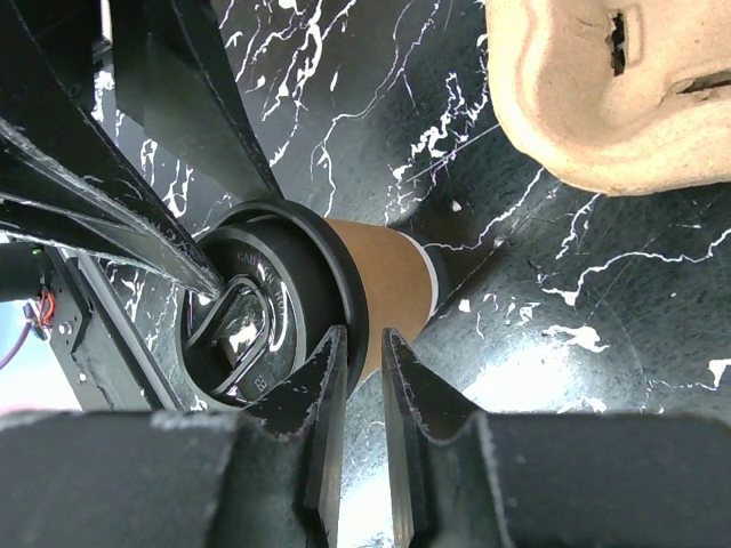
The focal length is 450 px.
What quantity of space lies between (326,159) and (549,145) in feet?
0.513

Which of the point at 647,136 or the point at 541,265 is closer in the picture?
the point at 647,136

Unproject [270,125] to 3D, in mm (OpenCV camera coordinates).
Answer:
(-63, -97, 281)

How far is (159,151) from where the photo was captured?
0.353 metres

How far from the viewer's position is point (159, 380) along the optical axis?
398mm

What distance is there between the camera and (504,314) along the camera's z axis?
8.33 inches

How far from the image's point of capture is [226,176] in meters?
0.178

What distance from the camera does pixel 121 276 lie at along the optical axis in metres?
0.414

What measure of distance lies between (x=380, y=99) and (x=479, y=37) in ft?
0.187

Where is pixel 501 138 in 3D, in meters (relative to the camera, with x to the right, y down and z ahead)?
(0.060, -0.063, 0.202)

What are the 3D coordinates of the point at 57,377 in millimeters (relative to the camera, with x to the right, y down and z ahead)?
(-366, 115, 518)

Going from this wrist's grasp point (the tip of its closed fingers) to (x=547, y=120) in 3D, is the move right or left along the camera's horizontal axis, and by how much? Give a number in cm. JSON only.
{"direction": "right", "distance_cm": 5.4}

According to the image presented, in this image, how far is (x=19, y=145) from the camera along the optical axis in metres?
0.104

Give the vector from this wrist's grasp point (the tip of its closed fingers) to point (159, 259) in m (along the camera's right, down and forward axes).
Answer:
(-0.071, -0.026, 0.004)

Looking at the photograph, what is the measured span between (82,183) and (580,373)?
0.647ft

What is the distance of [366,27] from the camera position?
23.4 centimetres

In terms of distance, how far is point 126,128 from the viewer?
37.7 centimetres

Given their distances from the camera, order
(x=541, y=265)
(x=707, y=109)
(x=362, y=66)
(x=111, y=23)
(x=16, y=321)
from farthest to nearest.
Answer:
(x=16, y=321), (x=362, y=66), (x=541, y=265), (x=111, y=23), (x=707, y=109)

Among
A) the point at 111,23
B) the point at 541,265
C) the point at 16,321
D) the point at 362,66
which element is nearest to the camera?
the point at 111,23

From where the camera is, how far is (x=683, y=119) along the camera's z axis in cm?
11.1

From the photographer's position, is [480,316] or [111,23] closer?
[111,23]

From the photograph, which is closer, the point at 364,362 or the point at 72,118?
the point at 72,118

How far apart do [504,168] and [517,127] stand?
74mm

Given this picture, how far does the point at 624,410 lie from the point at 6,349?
2.420 ft

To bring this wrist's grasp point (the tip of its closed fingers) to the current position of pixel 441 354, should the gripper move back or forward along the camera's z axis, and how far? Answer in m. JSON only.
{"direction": "forward", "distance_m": 0.084}

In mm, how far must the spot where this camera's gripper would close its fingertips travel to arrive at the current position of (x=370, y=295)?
19

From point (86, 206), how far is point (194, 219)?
0.699 ft
